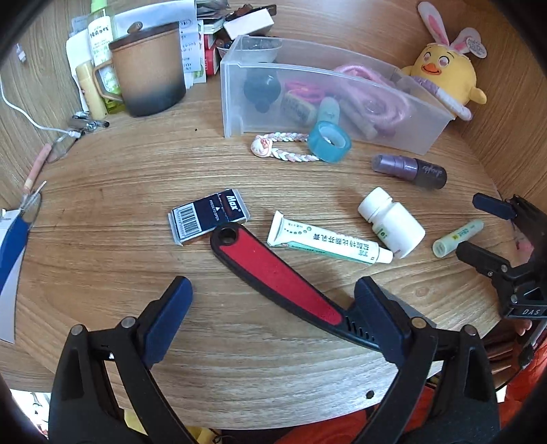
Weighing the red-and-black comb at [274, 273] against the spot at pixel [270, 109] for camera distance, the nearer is the red-and-black comb at [274, 273].
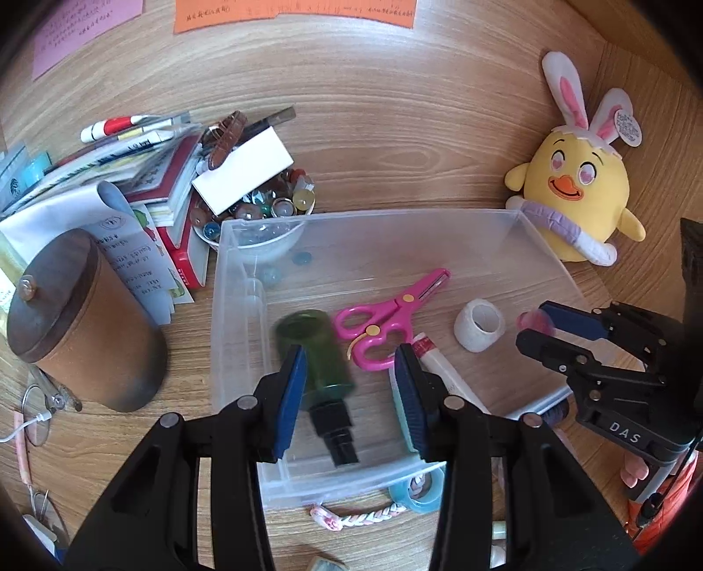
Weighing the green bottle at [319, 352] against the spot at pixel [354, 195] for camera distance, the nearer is the green bottle at [319, 352].
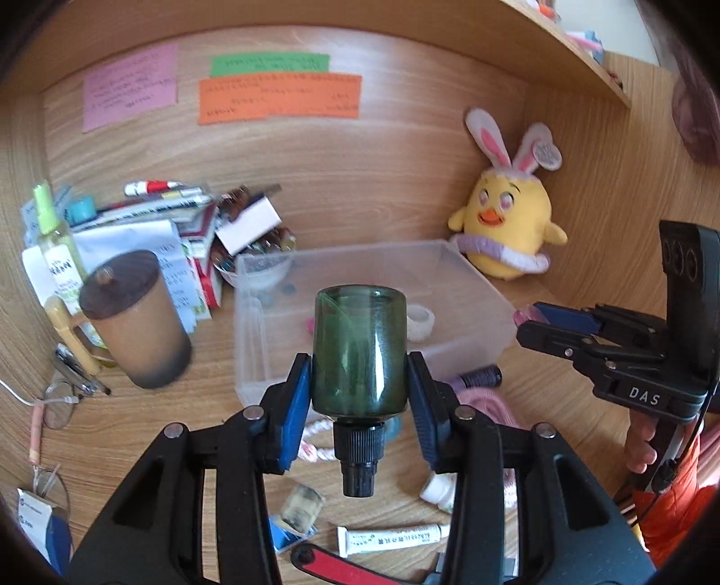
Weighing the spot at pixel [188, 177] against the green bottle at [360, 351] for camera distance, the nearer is the green bottle at [360, 351].
